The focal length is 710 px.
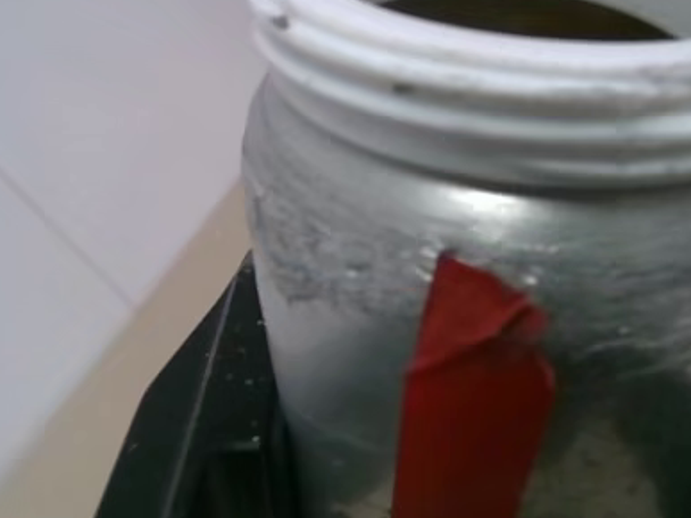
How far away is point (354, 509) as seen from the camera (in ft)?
0.207

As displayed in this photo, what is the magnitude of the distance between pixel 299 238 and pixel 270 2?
0.061ft

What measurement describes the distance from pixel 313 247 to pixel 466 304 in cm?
1.3

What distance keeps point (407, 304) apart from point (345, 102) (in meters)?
0.016

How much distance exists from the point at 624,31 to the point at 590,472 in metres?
0.040

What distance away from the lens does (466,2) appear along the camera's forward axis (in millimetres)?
64

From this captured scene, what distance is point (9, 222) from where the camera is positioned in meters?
0.564

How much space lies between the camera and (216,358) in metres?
0.068

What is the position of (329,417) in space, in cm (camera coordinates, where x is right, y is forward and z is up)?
(-0.1, 6.0, -1.3)

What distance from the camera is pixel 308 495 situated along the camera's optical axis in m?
0.066

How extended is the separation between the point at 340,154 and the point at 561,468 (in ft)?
0.102

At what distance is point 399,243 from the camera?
0.178 ft

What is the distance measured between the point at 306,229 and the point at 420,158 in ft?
0.036

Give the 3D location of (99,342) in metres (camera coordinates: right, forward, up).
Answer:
(-0.188, 0.555, -0.063)

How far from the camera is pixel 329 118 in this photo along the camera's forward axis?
0.053 meters

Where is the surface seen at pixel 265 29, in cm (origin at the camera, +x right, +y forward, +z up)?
(-0.6, 5.3, 1.8)

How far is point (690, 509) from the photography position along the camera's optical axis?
0.062 metres

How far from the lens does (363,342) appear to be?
0.057 meters
